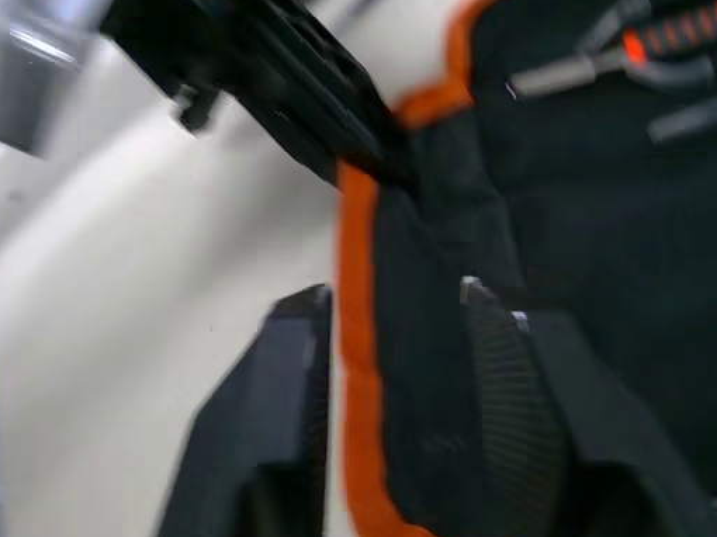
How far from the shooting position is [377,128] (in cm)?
18.5

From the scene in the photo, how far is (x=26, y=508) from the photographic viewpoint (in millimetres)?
203

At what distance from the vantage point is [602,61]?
0.187 meters

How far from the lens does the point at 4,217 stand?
320 millimetres

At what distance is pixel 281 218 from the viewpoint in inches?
8.72

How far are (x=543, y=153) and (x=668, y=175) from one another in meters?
0.037

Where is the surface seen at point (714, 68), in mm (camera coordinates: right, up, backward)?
(108, 61, -167)

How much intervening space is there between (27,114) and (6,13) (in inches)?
0.93

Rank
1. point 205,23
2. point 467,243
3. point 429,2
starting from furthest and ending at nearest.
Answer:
point 429,2
point 467,243
point 205,23

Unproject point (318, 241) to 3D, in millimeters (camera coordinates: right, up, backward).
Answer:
(-15, 10, -207)

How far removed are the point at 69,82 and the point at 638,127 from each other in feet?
0.524

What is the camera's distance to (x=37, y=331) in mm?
255

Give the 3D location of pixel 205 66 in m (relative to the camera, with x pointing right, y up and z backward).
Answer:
(-0.045, 0.059, -0.160)

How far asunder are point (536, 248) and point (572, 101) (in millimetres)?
57

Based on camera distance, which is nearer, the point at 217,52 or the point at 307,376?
the point at 307,376

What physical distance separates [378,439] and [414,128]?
0.114m

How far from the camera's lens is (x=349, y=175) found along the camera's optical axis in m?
0.188

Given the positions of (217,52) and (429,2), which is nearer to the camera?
(217,52)

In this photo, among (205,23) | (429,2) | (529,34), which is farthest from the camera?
(429,2)

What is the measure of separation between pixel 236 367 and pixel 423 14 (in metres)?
0.225

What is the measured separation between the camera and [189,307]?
8.66 inches

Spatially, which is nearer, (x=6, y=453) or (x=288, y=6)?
(x=288, y=6)

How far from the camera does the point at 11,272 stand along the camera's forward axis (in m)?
0.288
